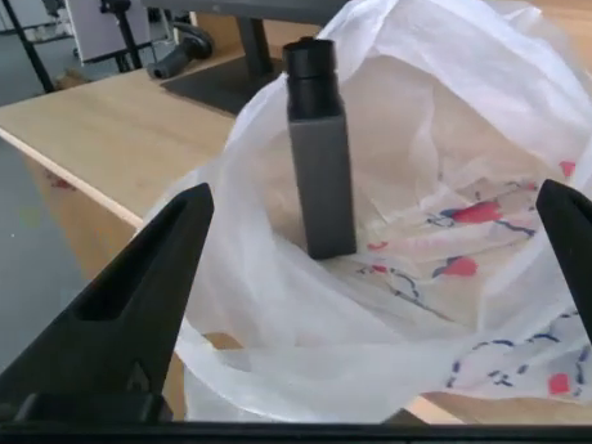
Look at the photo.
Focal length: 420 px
In which horizontal direction must the bag at (518, 301) be translated to be centred in the frame? Answer: left
Which horizontal direction in the frame leads the bag at (518, 301) to the bottle? Answer: left
in the photo, does the bag at (518, 301) have to go down or up to get to the bottle? Answer: up
Is the bottle too wide for the jaws at an opening of 50 millimetres? Answer: no
